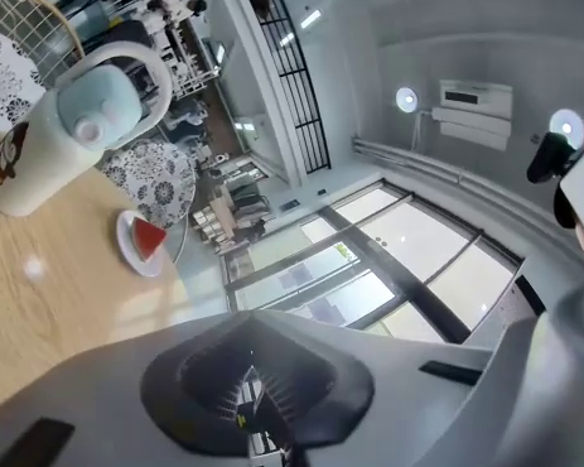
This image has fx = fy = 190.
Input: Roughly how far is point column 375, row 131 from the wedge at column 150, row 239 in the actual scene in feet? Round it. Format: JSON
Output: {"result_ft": 19}
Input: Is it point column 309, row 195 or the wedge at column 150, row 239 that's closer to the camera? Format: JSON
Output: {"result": "wedge at column 150, row 239"}
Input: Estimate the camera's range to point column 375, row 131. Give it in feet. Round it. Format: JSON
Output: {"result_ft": 15}
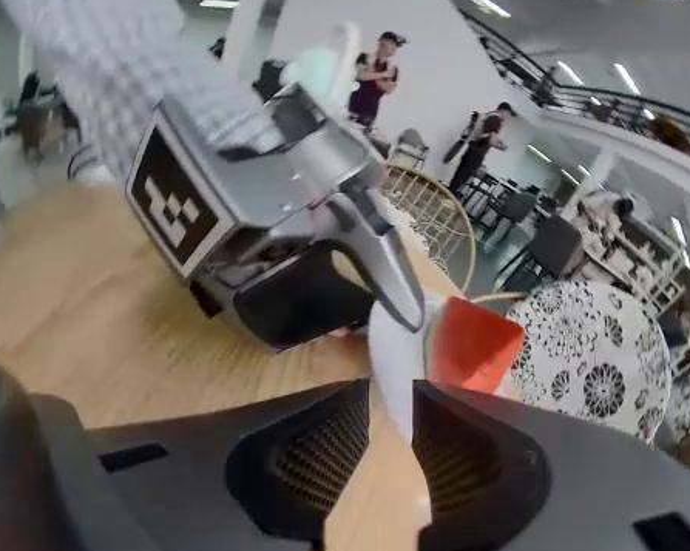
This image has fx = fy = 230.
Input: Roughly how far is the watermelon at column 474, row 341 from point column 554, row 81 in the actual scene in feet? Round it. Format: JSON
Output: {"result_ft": 24}
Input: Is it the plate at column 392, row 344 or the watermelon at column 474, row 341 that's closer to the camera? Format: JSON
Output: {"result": "watermelon"}
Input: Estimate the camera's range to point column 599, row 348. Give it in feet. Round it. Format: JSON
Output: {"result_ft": 1}
